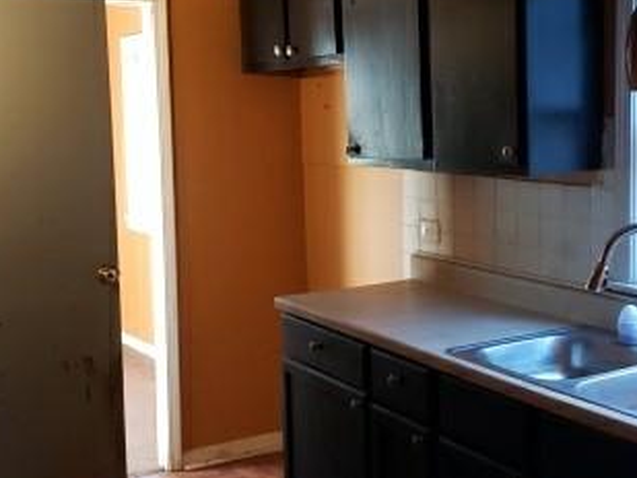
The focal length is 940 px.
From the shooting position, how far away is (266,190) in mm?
4084

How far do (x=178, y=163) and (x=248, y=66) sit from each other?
499 mm

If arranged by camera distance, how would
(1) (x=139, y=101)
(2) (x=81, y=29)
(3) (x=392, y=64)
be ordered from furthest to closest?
1. (1) (x=139, y=101)
2. (2) (x=81, y=29)
3. (3) (x=392, y=64)

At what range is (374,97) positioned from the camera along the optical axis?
3.13 m

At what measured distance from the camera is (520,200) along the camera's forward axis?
3.01 meters

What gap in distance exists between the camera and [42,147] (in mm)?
3553

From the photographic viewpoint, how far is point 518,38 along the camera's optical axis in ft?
8.25

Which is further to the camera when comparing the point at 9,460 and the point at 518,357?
the point at 9,460

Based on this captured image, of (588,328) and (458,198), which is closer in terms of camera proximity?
(588,328)

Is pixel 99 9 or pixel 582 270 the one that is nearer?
pixel 582 270

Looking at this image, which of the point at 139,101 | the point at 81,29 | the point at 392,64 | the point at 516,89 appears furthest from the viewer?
the point at 139,101

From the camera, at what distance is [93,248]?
12.1 ft

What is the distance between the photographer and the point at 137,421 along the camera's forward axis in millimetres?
4688

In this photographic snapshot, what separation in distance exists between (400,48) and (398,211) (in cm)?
80

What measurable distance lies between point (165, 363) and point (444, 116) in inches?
71.0

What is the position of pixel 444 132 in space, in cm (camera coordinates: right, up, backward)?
(38, 32, -285)

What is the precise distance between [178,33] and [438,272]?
1.45m

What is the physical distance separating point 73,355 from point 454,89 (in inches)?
74.3

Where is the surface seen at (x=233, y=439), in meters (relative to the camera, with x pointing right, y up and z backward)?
(-0.37, -0.87, -4.17)

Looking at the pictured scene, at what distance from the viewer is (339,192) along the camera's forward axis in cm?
394

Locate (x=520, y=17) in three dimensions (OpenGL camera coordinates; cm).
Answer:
(54, 60, -250)

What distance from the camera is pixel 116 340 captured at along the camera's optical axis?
12.4 feet

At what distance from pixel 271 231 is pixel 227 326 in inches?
17.6
